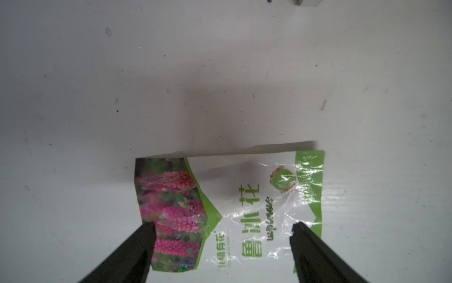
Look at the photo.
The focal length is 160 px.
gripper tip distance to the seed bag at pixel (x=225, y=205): 3.6 centimeters.
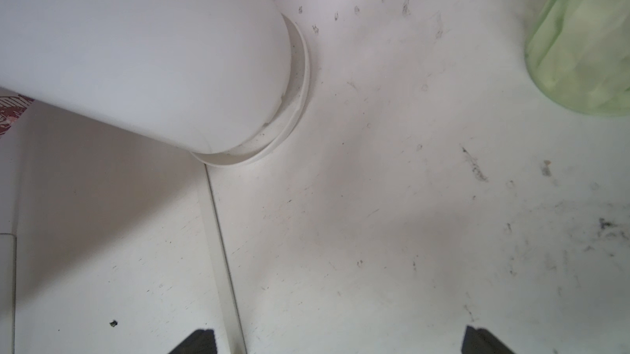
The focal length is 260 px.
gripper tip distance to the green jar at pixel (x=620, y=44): 14.8 centimeters.
